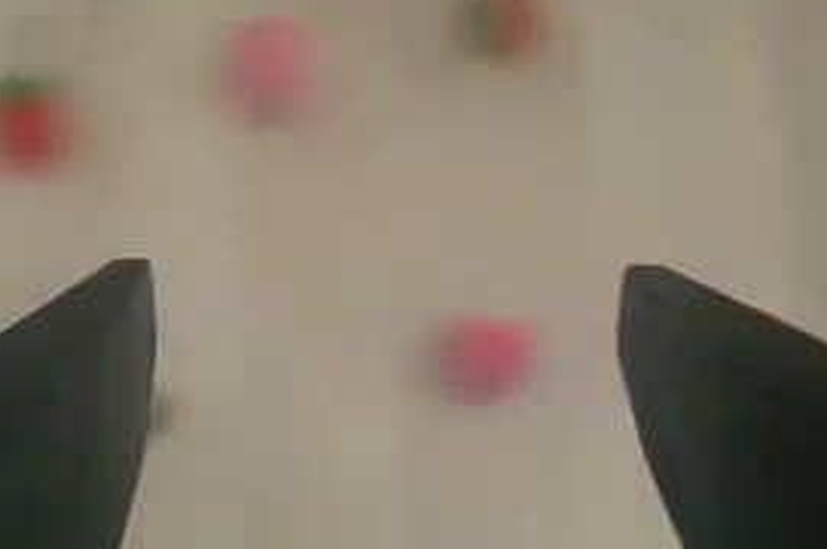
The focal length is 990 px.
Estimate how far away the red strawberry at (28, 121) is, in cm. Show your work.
Physical size ≈ 3.1 cm
Edges: (28, 77), (28, 169)
Size in pixels = 169 - 77 = 92 px
Distance from the camera = focal length · physical size / size in pixels = 990 · 3.1 / 92 = 33.4 cm
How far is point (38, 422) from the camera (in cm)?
7.9
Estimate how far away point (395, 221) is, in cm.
33.0
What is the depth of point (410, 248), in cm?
32.8
